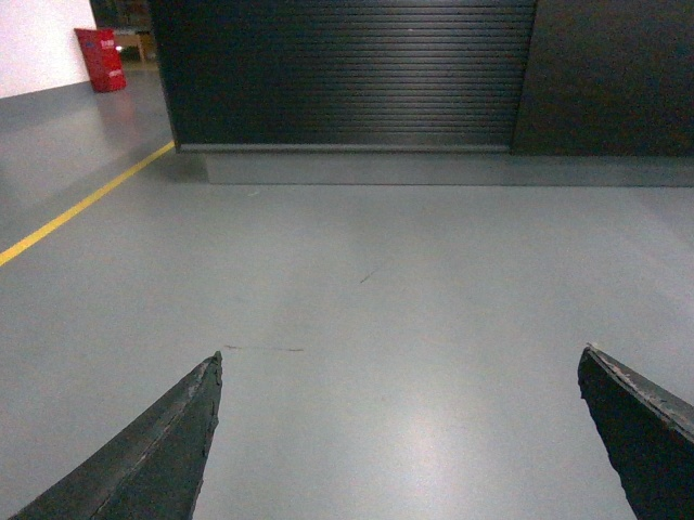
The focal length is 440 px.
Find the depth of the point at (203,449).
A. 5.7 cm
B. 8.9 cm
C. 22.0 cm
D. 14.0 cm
B
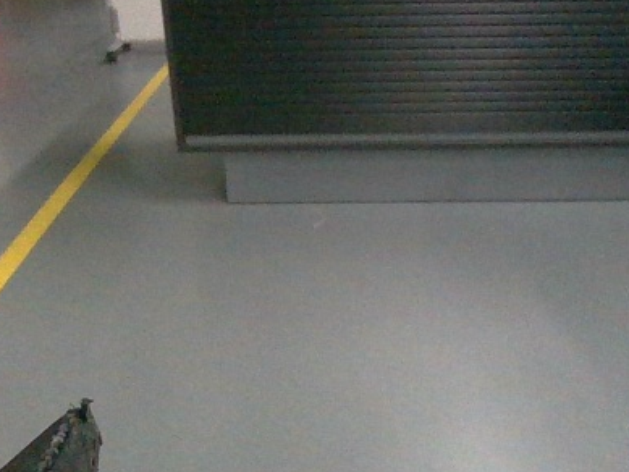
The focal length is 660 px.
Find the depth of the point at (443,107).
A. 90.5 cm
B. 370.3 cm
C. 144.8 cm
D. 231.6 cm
C
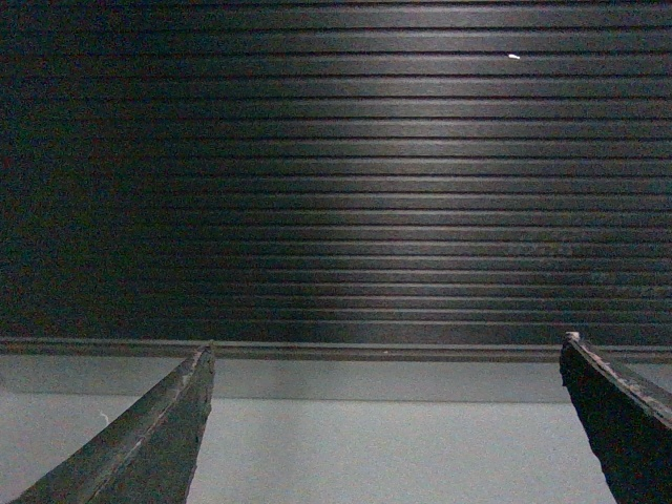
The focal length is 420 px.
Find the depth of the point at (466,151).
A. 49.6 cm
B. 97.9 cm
A
